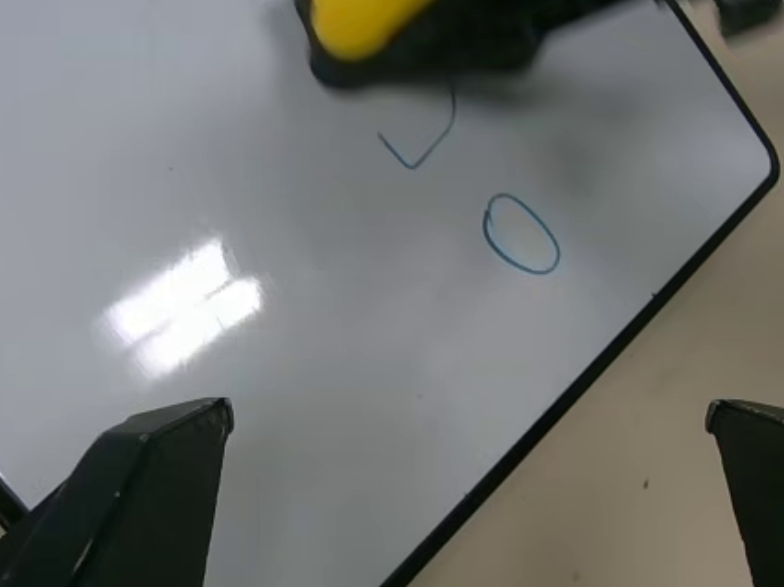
Q1. If someone blew on the drawings near (523, 234) from the side facing the middle of the photo, which way would it drift in the image, left or right?
(A) right (B) left
A1. A

Q2. Which side of centre would the whiteboard near (103, 137) appear on in a copy of this photo wrongly mirrored left-to-right once, left or right?
(A) right (B) left
A2. A

Q3. For someone behind the camera facing the same way, is the drawings near (523, 234) on their left-hand side?
(A) no (B) yes
A3. A

Q4. Panning which way, left or right, would be sensible if you want the whiteboard near (103, 137) centred in the shot?
(A) left (B) right
A4. A

